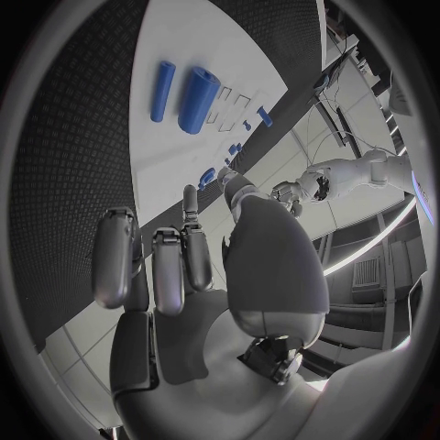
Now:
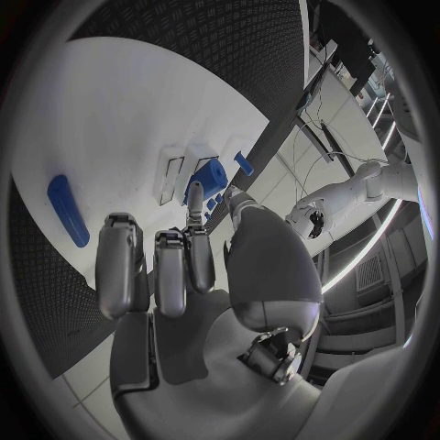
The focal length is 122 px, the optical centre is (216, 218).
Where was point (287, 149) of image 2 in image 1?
[302, 128]
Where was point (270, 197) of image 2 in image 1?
[281, 171]
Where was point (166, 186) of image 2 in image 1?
[215, 106]
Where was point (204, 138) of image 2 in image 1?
[242, 83]
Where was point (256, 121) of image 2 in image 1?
[277, 84]
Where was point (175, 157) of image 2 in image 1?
[227, 85]
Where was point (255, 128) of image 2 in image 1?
[276, 90]
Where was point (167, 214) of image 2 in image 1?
[203, 139]
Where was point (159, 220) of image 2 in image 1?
[196, 141]
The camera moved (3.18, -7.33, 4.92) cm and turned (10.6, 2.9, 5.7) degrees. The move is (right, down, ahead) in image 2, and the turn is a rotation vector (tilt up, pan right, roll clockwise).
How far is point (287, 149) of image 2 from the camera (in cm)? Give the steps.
In image 1: (302, 128)
Lens distortion: too large to triangulate
Estimated depth ≈ 115.0 cm
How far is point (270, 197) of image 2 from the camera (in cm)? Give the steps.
In image 1: (281, 171)
Lens distortion: too large to triangulate
Estimated depth ≈ 140.5 cm
